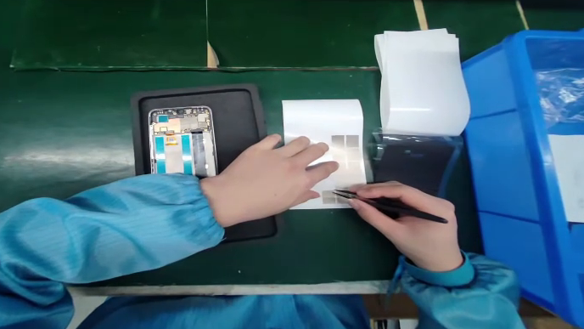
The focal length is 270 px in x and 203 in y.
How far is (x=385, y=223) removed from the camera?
0.313 m

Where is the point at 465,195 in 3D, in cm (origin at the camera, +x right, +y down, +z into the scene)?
(22.1, 4.8, 40.2)

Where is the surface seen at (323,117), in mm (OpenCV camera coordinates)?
(40, -80, 346)

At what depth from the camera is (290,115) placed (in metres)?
0.341

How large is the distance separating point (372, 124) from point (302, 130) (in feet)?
0.311

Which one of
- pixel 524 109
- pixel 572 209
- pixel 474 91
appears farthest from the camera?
pixel 572 209

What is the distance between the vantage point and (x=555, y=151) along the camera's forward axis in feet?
1.327

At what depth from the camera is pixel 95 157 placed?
300 millimetres

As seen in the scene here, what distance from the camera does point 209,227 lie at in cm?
22.8

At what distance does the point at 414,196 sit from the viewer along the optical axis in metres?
0.301

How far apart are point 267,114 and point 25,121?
12.25 inches

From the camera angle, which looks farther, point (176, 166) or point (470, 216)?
point (470, 216)

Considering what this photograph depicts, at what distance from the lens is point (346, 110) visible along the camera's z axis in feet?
1.142

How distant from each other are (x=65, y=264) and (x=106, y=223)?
0.054 meters

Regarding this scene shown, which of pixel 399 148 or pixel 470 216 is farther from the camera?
pixel 470 216

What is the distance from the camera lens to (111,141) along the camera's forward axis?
305 millimetres

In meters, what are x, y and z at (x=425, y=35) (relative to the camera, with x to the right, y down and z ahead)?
(0.174, -0.224, 0.352)

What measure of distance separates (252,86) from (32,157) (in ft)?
0.960

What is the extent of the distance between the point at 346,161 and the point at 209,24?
304 millimetres

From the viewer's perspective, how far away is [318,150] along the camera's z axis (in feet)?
1.005

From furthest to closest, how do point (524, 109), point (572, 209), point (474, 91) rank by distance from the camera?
point (572, 209) → point (474, 91) → point (524, 109)

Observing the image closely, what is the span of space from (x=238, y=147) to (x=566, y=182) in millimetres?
418

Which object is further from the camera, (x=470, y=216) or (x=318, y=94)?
(x=470, y=216)
